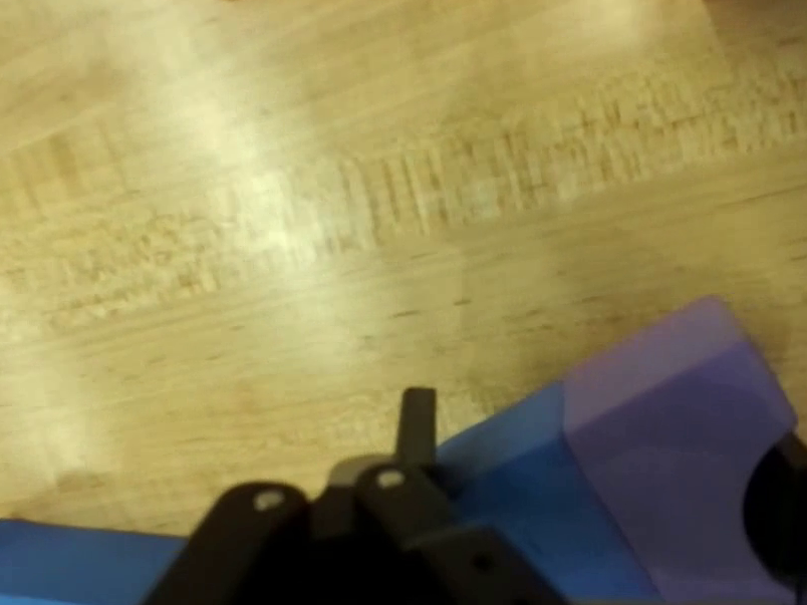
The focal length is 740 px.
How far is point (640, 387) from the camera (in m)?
0.133
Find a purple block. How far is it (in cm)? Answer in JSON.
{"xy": [680, 413], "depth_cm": 13.1}
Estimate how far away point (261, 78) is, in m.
0.188
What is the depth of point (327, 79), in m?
0.184
